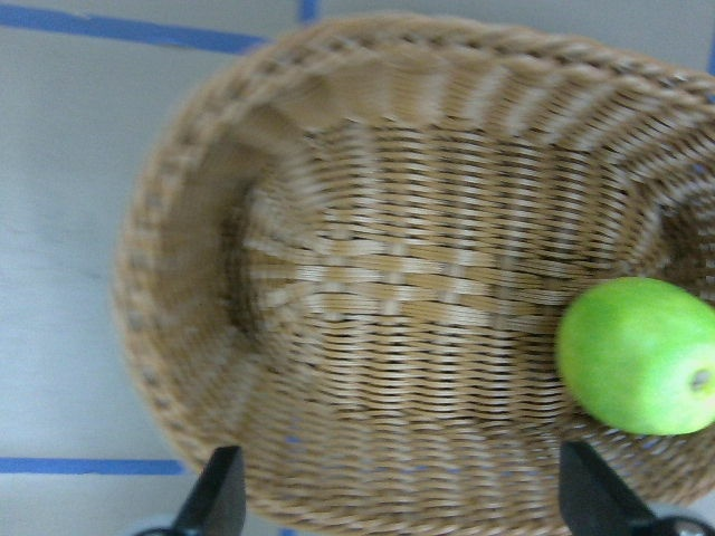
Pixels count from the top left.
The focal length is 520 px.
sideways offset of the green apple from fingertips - Right 11.9 cm
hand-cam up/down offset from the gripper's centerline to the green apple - Up 1.8 cm
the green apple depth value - 24.5 cm
